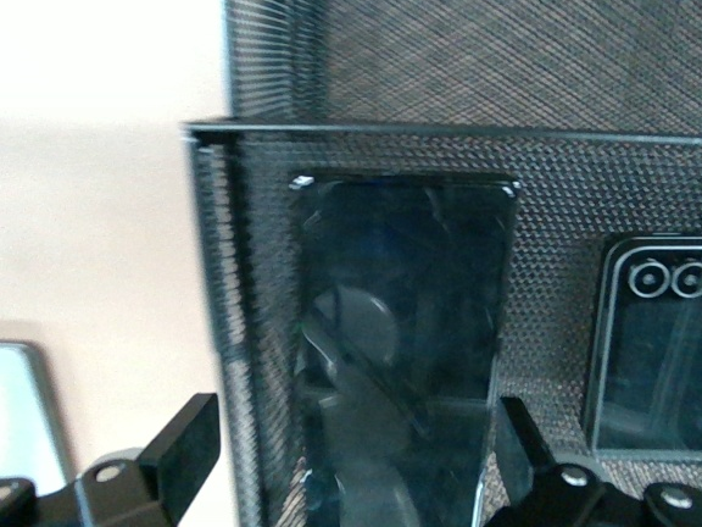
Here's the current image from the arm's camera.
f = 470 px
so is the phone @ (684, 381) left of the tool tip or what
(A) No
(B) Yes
(A)
